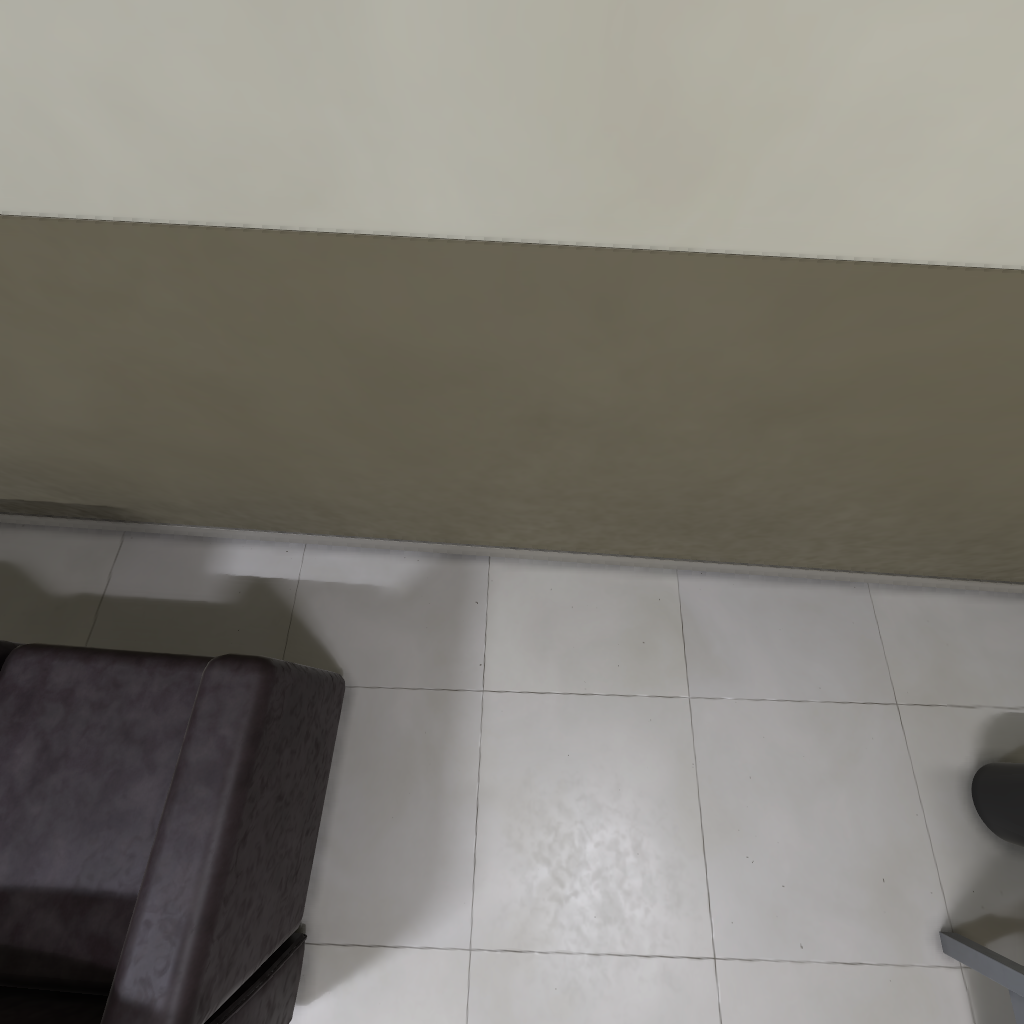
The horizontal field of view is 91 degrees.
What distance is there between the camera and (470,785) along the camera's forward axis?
1.356 metres

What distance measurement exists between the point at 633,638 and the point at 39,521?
1.923m

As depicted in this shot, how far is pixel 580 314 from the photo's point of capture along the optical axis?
0.623 m

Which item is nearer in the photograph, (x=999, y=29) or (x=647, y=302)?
(x=999, y=29)

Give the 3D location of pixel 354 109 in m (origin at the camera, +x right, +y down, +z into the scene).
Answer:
(-0.136, -0.347, 0.427)

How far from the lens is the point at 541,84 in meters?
0.401

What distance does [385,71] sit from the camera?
0.400 meters

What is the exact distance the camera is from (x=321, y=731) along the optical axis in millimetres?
1230

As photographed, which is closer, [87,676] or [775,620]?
[87,676]

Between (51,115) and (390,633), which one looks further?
(390,633)

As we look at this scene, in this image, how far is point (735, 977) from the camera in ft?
3.948

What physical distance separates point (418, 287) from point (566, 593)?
112.7cm

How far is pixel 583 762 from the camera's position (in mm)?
1378

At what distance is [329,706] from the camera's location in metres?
1.273

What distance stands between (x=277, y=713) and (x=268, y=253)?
838 millimetres

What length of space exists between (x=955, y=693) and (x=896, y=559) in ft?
1.526

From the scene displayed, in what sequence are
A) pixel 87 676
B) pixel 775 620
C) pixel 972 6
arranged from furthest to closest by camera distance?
pixel 775 620 → pixel 87 676 → pixel 972 6

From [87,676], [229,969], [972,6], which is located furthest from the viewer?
[87,676]

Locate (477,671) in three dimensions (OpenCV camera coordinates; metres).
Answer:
(-0.102, 0.472, 1.467)

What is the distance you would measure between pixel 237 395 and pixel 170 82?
495 mm

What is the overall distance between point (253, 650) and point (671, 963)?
138.1 cm

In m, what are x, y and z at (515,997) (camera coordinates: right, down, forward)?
(0.008, 1.163, 1.188)

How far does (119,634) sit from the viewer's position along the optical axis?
4.937 ft
